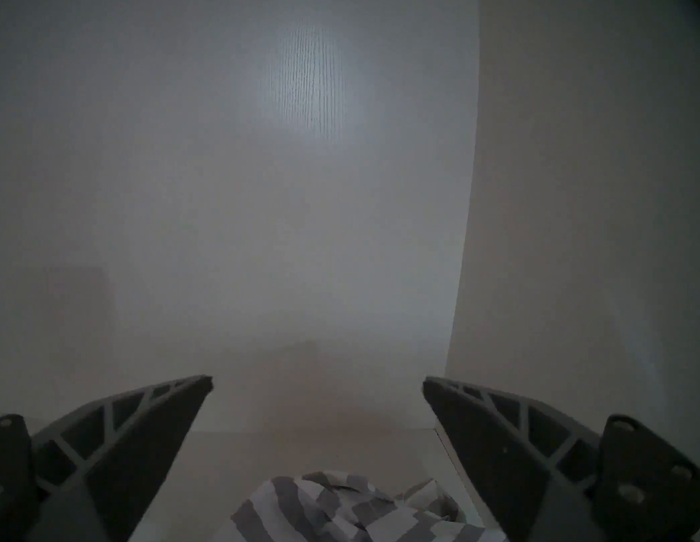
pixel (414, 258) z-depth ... 43 cm
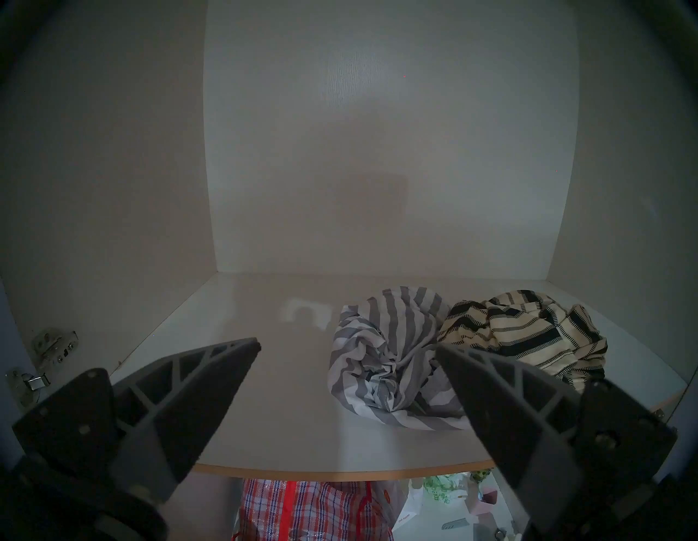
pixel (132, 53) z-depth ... 29 cm
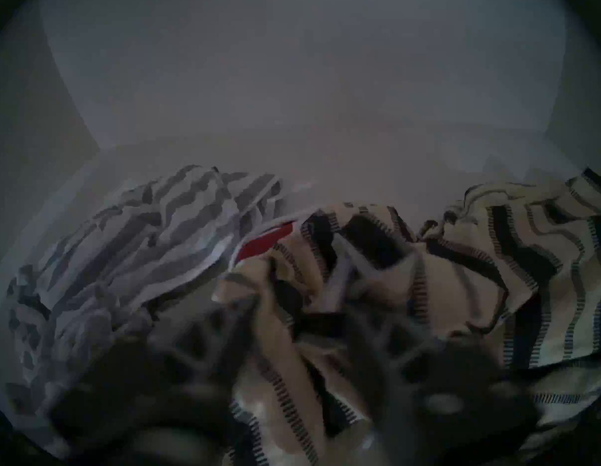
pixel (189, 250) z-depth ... 18 cm
